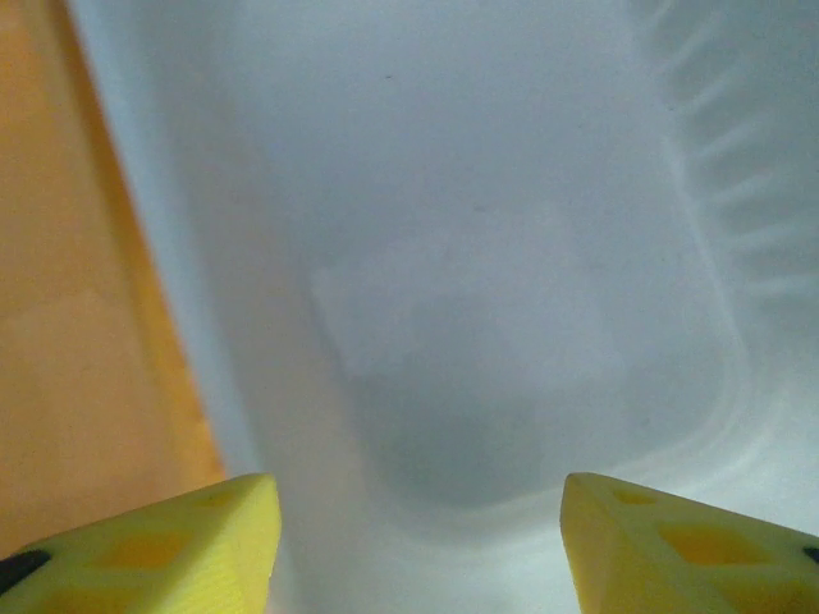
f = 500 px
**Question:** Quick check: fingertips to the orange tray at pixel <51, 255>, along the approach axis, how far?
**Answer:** approximately 9.8 centimeters

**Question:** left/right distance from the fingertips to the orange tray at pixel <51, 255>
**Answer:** left by 13.0 centimeters

